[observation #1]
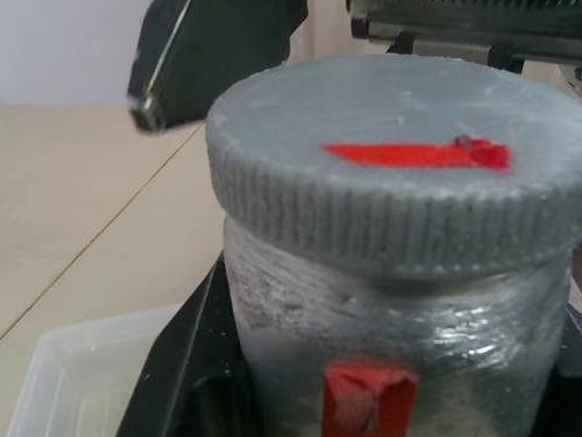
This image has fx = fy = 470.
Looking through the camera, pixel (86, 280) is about 37.6 cm away.
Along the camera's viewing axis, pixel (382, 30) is 11.5 cm out.
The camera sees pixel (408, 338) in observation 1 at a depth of 5.2 cm.
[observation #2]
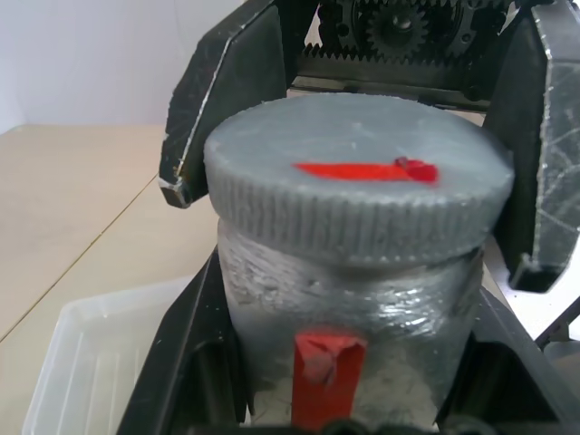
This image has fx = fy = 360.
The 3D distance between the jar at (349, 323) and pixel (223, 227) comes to 2.5 cm.
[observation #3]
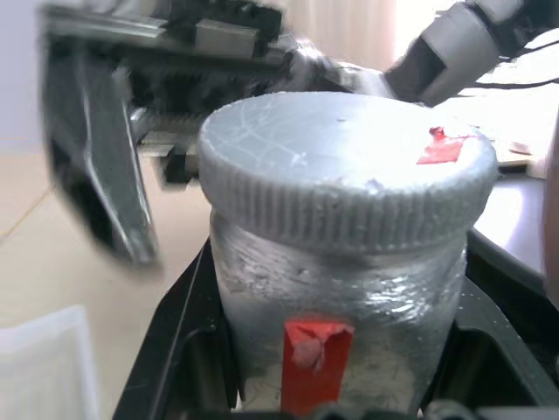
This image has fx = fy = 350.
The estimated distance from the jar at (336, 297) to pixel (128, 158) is 5.3 cm.
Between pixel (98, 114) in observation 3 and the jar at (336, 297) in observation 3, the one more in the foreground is the jar at (336, 297) in observation 3.
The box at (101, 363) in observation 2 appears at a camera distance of 24.6 cm.
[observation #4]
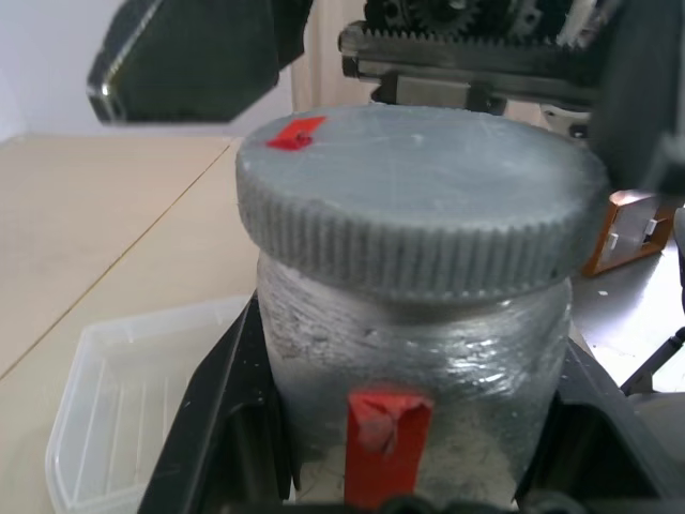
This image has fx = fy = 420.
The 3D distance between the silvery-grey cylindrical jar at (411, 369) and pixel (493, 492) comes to 2.8 cm.
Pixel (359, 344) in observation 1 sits 5.4 cm from the camera.
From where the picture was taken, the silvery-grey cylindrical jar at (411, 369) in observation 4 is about 5.4 cm away.
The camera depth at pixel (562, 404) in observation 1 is 5.9 cm.
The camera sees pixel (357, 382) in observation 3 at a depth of 5.8 cm.
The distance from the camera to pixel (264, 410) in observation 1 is 6.5 cm.
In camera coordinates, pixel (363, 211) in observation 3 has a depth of 4.9 cm.
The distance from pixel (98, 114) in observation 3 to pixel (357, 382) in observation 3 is 7.4 cm.
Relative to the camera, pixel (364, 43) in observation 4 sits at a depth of 11.0 cm.
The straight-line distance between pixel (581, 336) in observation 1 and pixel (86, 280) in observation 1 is 37.3 cm.
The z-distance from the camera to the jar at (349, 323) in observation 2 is 5.4 cm.
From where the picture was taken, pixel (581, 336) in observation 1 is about 6.4 cm away.
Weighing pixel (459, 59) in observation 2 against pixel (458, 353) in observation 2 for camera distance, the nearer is pixel (458, 353) in observation 2.
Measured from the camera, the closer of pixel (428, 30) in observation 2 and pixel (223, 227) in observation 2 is pixel (223, 227) in observation 2.
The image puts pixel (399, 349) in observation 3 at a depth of 5.6 cm.
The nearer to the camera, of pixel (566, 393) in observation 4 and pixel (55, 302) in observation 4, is pixel (566, 393) in observation 4.
